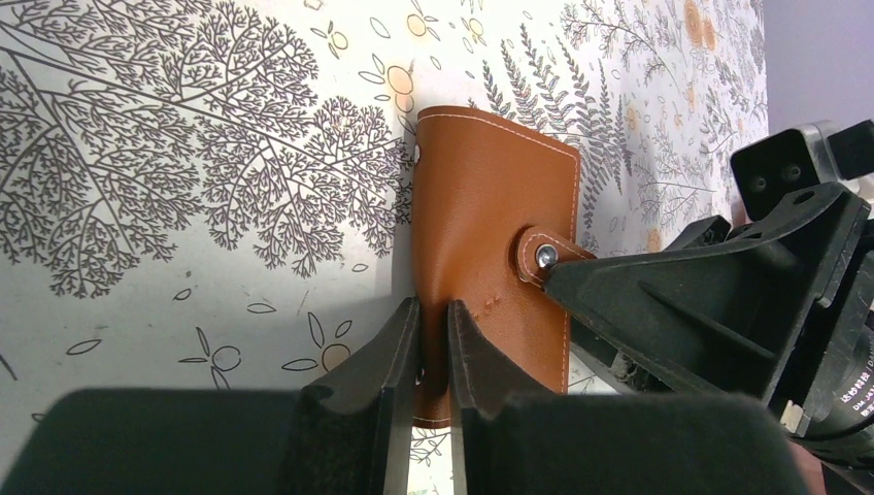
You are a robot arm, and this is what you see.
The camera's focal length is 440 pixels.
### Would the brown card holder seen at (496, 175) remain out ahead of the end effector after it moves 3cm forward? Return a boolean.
true

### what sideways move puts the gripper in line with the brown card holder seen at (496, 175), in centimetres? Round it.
right 2

